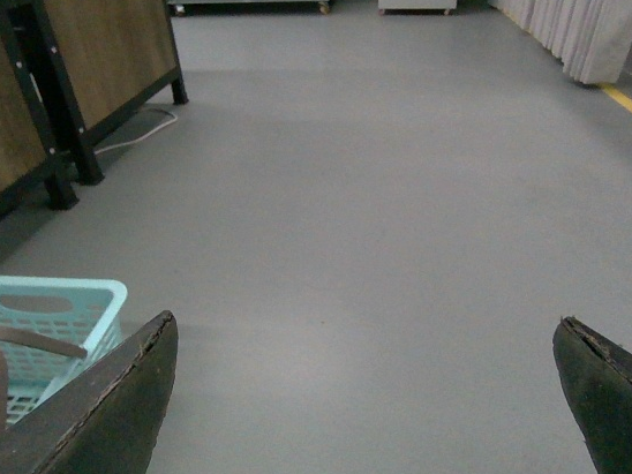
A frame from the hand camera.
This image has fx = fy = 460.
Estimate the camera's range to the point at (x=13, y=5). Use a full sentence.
The estimated depth of the point at (x=13, y=5) from the camera is 94.9 cm.

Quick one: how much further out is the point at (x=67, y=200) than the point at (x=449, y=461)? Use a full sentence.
In this image, the point at (x=67, y=200) is behind the point at (x=449, y=461) by roughly 56.7 cm.

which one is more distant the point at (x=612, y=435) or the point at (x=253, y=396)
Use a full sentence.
Given the point at (x=612, y=435) and the point at (x=253, y=396), the farther one from the lens is the point at (x=253, y=396).

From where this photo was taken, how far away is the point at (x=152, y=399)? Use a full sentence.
From the lens, the point at (x=152, y=399) is about 8.8 cm away.

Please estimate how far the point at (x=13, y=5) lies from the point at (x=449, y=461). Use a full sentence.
The point at (x=449, y=461) lies at a distance from the point at (x=13, y=5) of about 117.1 cm.

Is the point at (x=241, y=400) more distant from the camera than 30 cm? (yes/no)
yes

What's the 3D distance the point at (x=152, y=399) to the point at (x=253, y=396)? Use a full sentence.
The actual distance between the point at (x=152, y=399) and the point at (x=253, y=396) is close to 66.6 cm.

